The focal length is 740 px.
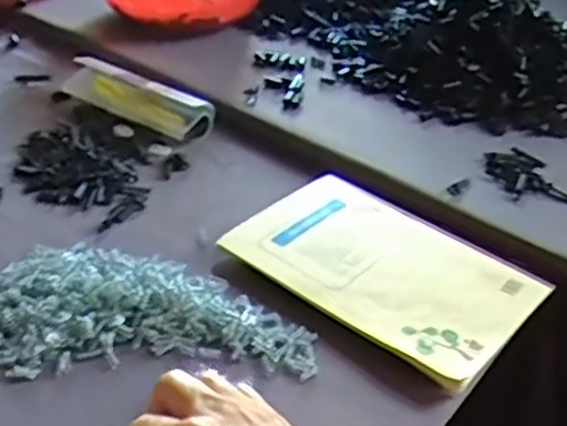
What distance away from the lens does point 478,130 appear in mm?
723

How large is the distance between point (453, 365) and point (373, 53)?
46.9 centimetres

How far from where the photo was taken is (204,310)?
19.26 inches

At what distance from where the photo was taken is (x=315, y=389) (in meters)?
0.460

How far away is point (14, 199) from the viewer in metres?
0.610

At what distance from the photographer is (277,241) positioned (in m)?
0.560

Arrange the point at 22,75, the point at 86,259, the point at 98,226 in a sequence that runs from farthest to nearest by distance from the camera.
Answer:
the point at 22,75, the point at 98,226, the point at 86,259

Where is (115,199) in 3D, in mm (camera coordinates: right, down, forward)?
(-139, -11, 617)

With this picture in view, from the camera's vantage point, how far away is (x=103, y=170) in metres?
0.635

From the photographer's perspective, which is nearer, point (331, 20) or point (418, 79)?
point (418, 79)

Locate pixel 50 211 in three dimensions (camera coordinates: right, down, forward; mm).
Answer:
(-187, -1, 598)

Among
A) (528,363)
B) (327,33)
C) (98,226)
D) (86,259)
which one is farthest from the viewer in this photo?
(327,33)

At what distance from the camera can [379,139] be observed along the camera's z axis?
69.8cm

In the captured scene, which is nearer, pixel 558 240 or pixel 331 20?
pixel 558 240

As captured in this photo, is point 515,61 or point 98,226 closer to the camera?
point 98,226

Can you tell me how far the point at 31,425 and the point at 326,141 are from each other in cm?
37.7

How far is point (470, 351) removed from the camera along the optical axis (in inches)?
18.58

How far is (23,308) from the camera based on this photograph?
481mm

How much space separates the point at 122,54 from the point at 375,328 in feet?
1.559

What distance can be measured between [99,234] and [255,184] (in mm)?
146

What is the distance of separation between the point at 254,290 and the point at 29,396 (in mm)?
163

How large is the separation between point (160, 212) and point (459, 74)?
36.2 cm

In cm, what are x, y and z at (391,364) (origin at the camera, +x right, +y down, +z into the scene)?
(6.9, 9.7, 47.4)
